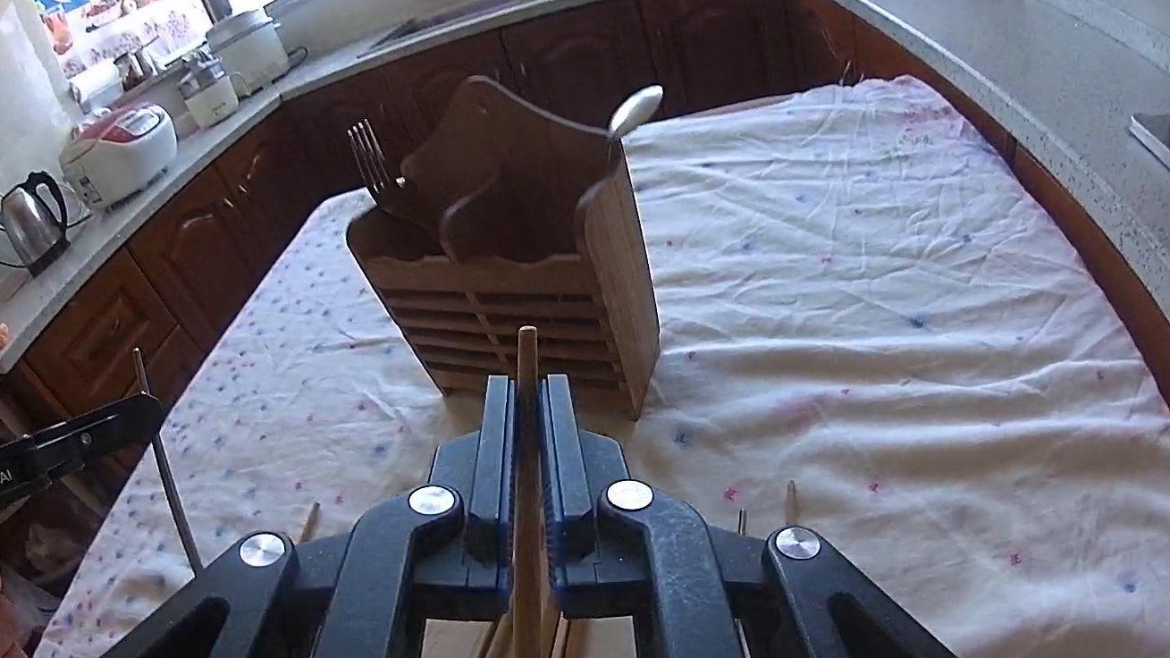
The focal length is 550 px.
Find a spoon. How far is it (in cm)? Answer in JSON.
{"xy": [639, 110], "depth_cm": 25.1}
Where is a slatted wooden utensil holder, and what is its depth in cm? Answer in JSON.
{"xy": [509, 289], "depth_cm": 27.1}
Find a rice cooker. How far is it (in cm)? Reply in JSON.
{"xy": [121, 155], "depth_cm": 105.7}
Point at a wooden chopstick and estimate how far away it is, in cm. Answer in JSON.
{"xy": [527, 351], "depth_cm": 13.6}
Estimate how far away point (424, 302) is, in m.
0.307
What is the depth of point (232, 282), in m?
1.276
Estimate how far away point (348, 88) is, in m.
1.464
